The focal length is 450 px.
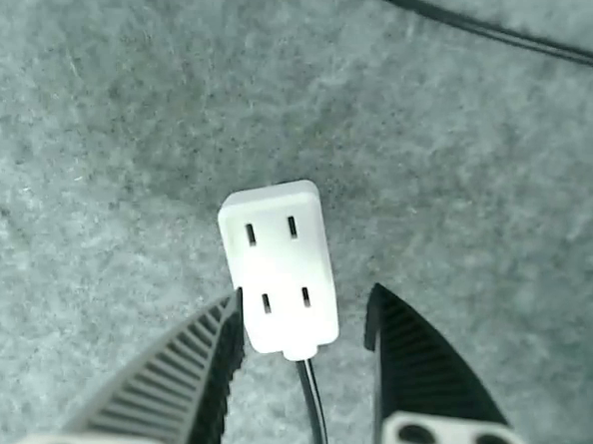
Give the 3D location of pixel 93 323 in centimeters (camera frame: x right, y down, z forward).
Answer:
(-7.6, 3.8, 16.7)

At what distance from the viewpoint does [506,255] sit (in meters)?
0.147

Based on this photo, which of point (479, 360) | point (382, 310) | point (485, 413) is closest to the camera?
point (485, 413)

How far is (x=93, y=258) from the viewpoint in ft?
0.525

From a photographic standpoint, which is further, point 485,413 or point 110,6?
point 110,6

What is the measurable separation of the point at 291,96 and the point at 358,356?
0.093 m

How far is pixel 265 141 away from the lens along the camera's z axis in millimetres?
143

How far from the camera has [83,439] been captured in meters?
0.074

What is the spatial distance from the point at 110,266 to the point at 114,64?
69mm

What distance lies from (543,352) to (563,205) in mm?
52

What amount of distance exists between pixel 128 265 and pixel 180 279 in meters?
0.019

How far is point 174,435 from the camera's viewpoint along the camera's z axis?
76 mm

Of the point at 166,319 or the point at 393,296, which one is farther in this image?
the point at 166,319

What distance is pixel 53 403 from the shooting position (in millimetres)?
179

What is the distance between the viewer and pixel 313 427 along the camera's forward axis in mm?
171

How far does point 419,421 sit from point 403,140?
0.285 feet

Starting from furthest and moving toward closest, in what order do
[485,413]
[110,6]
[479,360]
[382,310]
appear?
[479,360] > [110,6] > [382,310] > [485,413]

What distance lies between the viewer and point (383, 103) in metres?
0.137

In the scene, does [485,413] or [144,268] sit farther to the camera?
[144,268]

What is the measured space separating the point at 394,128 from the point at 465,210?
0.114ft

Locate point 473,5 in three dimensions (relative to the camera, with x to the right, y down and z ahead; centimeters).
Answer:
(5.0, -6.1, 12.8)

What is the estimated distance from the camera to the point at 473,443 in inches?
2.87

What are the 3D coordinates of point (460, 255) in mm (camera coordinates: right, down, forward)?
(54, 11, 148)
